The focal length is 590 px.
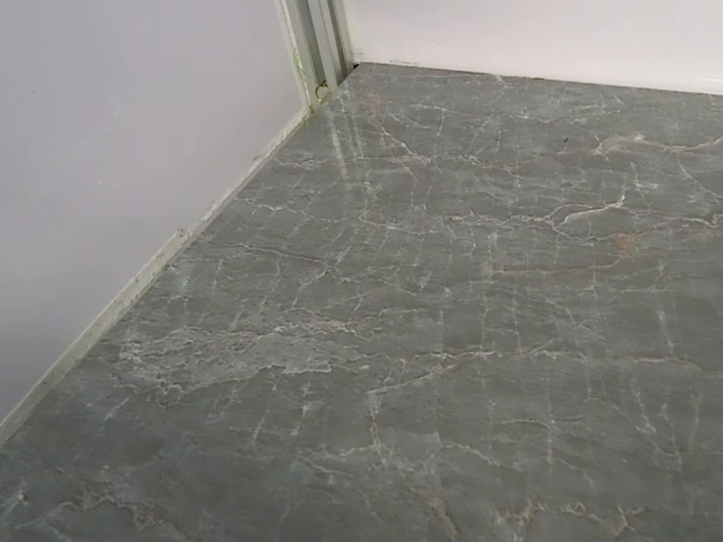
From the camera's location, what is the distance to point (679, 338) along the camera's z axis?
0.228 metres

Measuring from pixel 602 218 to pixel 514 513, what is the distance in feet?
0.518

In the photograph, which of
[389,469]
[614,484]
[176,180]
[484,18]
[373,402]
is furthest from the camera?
[484,18]

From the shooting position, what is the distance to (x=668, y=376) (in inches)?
8.52

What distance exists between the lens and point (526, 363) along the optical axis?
0.778 feet

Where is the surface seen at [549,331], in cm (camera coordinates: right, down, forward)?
(8.3, 2.4, 24.6)

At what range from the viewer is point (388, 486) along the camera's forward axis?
0.214m

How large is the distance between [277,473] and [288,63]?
0.318m

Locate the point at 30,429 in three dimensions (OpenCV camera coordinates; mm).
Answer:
(-127, 60, 271)

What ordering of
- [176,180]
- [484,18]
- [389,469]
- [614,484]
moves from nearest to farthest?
[614,484] < [389,469] < [176,180] < [484,18]

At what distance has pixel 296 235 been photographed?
32.9 cm

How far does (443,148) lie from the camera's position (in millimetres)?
365

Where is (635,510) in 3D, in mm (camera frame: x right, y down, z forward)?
(92, 75, 184)

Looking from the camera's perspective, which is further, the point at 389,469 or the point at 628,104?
the point at 628,104

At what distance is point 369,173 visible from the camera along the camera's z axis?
36.0 cm

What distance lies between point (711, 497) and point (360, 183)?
239 mm

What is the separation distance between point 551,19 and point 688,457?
318 mm

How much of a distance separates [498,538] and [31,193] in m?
0.264

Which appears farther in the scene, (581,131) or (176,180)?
(176,180)

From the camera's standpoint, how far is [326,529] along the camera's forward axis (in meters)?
0.208

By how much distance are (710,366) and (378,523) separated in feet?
0.460

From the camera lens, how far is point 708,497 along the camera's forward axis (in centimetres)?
18.1

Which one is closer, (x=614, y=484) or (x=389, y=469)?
(x=614, y=484)
